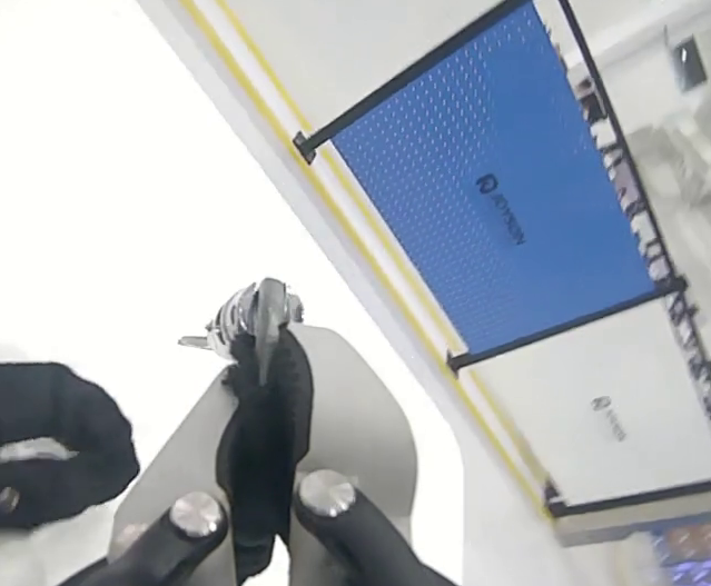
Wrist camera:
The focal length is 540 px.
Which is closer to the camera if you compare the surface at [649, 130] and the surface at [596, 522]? The surface at [596, 522]
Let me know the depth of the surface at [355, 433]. 0.10 metres
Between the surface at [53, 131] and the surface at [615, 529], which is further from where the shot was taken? The surface at [615, 529]
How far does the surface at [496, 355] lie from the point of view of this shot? 3.02 metres
